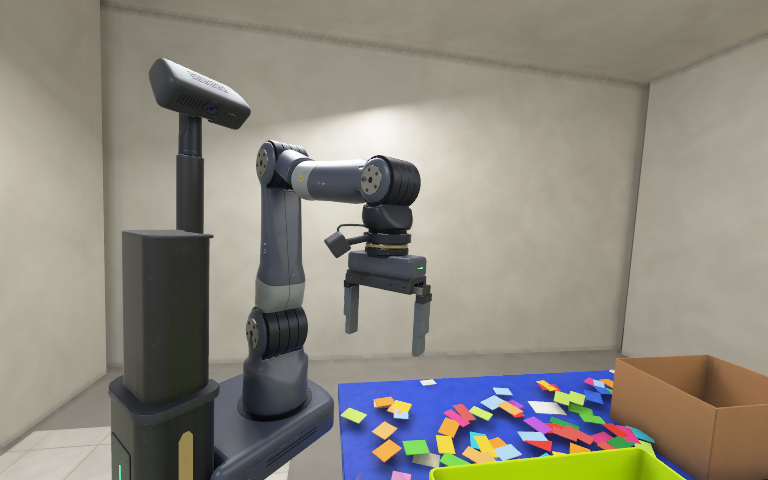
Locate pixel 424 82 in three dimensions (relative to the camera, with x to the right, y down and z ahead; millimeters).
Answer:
(351, -1365, 2690)

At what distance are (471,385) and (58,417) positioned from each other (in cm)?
242.4

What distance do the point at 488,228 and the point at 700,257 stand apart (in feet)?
5.467

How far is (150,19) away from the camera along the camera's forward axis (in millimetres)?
2290

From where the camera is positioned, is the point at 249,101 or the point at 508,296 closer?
the point at 249,101

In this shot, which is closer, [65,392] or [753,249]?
[65,392]

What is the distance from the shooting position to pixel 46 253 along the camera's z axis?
1802 millimetres

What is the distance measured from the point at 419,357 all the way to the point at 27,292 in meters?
2.681

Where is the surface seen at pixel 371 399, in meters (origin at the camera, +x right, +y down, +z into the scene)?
(-0.038, 0.486, 0.944)

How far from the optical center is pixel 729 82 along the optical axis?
2.386 meters

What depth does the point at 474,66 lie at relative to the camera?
2758 mm

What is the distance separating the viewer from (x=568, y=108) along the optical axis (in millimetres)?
2955

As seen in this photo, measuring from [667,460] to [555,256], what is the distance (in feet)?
8.343

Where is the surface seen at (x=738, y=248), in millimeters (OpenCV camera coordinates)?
(2629, 63, 2301)

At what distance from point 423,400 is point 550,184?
2.717m

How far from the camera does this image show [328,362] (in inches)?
105.65

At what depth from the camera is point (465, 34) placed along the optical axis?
7.801 ft

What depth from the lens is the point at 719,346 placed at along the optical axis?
2.391 metres

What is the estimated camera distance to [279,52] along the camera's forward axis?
2464mm

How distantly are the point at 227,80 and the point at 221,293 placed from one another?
1.685m
